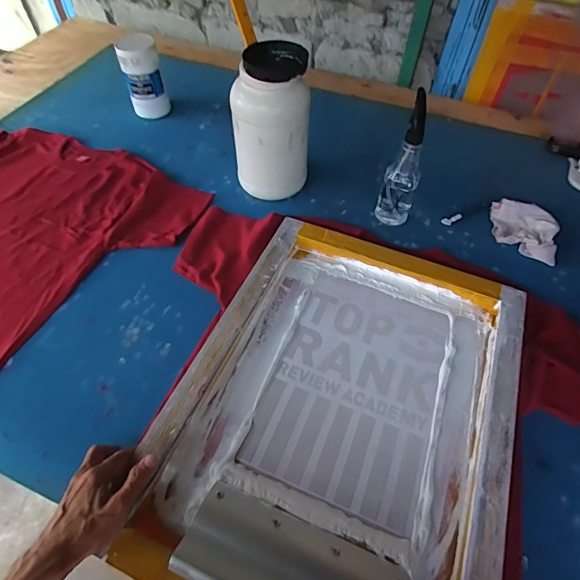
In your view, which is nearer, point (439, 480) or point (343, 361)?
point (439, 480)

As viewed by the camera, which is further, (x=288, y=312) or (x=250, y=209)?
(x=250, y=209)

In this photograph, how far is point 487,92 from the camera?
1.171 m

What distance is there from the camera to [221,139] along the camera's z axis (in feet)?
3.325

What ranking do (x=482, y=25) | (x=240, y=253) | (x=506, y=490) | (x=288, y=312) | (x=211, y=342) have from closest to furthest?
1. (x=506, y=490)
2. (x=211, y=342)
3. (x=288, y=312)
4. (x=240, y=253)
5. (x=482, y=25)

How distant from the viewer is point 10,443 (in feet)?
1.868

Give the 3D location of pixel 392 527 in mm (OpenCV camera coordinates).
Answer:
(131, 303, 509)

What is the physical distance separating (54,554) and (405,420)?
0.457m

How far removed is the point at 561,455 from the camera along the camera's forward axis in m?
0.573

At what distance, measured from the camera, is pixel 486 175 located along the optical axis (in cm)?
93.0

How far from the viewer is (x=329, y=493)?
1.747 feet

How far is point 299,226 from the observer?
786 mm

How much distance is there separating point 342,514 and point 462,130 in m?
0.983

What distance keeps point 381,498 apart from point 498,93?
1.167m

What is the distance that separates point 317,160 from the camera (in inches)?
37.39

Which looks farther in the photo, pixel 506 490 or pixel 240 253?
pixel 240 253

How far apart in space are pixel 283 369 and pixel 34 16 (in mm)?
2224

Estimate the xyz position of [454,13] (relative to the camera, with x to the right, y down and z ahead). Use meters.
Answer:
(0.469, -0.791, 1.141)

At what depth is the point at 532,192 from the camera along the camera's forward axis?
35.41 inches

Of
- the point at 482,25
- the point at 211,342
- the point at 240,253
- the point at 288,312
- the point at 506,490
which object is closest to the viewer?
the point at 506,490

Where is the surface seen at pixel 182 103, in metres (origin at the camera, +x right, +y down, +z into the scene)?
(-0.301, -0.524, 1.119)

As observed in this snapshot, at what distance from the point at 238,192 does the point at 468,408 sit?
621 millimetres

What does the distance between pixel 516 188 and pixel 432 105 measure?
391 millimetres
